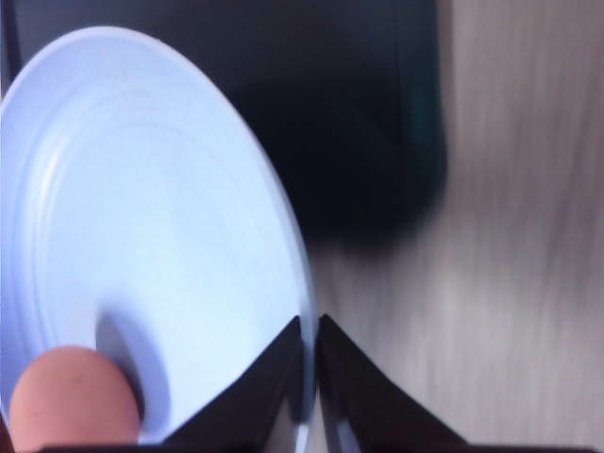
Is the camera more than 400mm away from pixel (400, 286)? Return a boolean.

False

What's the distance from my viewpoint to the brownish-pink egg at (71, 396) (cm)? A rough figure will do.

17cm from the camera.

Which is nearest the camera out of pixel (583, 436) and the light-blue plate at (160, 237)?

pixel (583, 436)

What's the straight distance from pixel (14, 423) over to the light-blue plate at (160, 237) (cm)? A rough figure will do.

It comes to 9cm.

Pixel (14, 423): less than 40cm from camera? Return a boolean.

True

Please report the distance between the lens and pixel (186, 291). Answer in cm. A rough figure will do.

Looks like 16cm.

